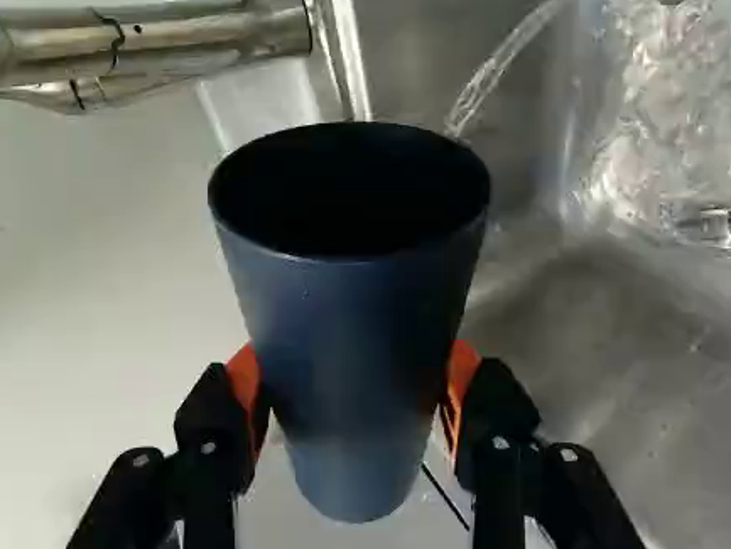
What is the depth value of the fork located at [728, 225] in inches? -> 12.4
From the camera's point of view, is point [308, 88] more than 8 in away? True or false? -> True
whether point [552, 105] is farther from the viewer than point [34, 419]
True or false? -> False
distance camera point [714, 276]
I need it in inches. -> 13.1
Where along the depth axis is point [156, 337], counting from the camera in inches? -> 18.6
